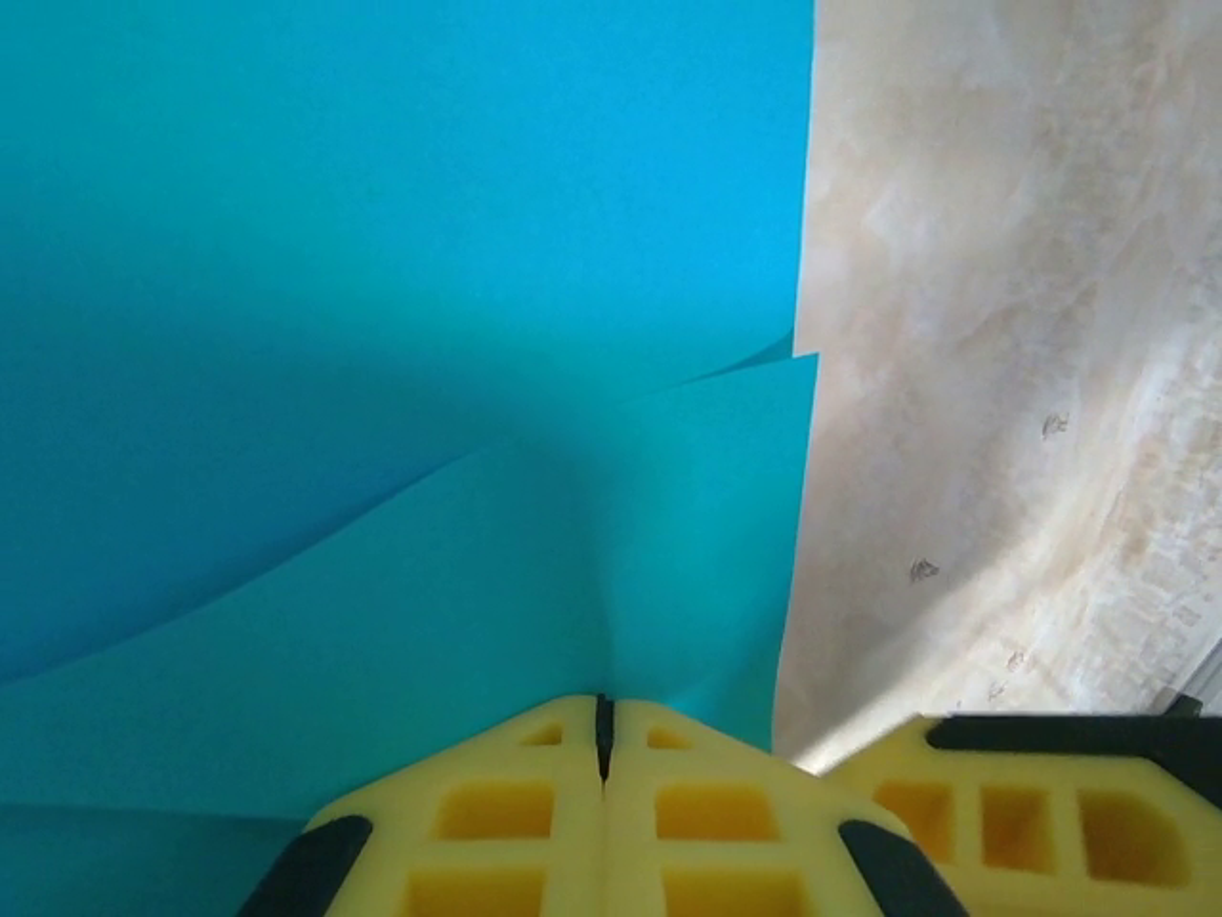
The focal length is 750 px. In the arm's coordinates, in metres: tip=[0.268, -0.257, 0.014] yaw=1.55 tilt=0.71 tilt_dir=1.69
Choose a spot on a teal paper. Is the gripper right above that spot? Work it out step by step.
Teal paper: pixel (613, 554)
Where the gripper would land: (595, 731)
Gap right in the picture: about 0.002 m
Gap up in the picture: about 0.025 m
Picture right, in the arm's axes = (cos(yaw), sin(yaw)) = (cos(1.55), sin(1.55)) = (0.021, 1.000)
Picture up, in the arm's axes = (-sin(yaw), cos(yaw)) = (-1.000, 0.021)
Move = gap right * picture right + gap up * picture up = 0.002 * (0.021, 1.000) + 0.025 * (-1.000, 0.021) = (-0.025, 0.003) m
Goal = tip + move = (0.268, -0.257) + (-0.025, 0.003) = (0.243, -0.254) m
Length of the move = sqrt((-0.025)^2 + 0.003^2) = 0.025 m
Lined up (within 0.02 m)? 0.025 >= 0.02, so no
